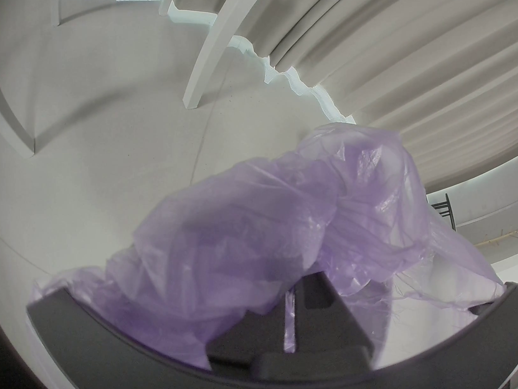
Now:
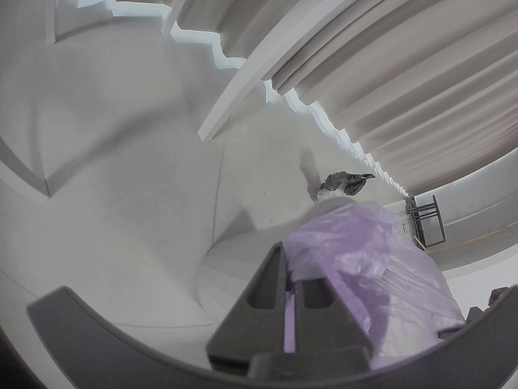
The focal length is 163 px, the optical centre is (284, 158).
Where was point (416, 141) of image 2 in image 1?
[428, 132]
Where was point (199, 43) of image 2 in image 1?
[196, 23]
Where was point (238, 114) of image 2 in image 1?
[230, 87]
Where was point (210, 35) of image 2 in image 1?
[208, 15]
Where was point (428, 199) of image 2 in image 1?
[441, 197]
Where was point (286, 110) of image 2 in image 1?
[287, 91]
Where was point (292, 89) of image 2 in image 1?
[292, 68]
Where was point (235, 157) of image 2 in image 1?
[222, 127]
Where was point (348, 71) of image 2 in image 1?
[350, 48]
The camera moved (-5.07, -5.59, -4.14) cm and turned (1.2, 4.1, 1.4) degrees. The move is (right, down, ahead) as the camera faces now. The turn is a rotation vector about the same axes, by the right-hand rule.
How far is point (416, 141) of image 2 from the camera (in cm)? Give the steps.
In image 1: (428, 132)
Lens distortion: too large to triangulate
Estimated depth: about 96.4 cm
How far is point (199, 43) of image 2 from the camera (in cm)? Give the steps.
In image 1: (196, 23)
Lens distortion: too large to triangulate
Estimated depth: about 43.8 cm
